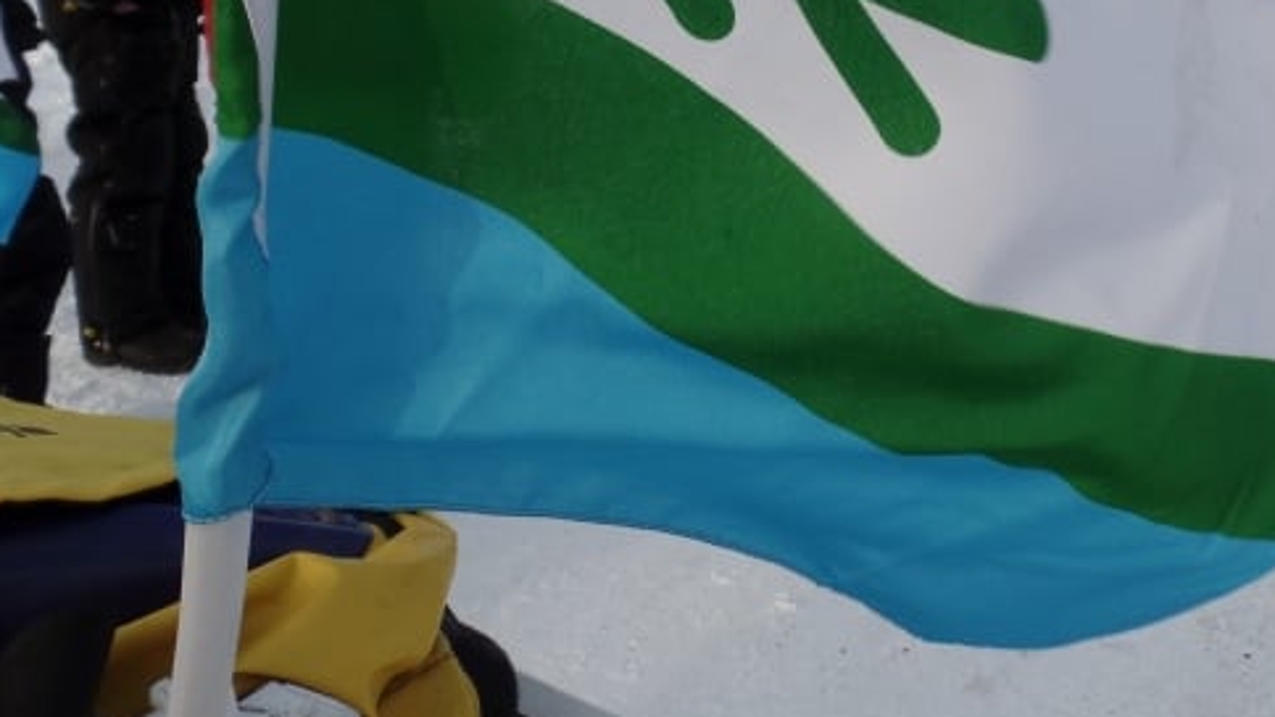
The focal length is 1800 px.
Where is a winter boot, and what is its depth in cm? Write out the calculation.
Position in the image: (146, 349)
Opposite edges: (85, 346), (204, 346)
Apparent span = 204 - 85 = 119 px
True span ≈ 28.0 cm
Distance = focal length * true span / apparent span = 1800 * 28.0 / 119 = 423.5 cm
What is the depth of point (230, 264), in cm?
146.6
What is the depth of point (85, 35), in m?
4.108
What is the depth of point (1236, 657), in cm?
294.5
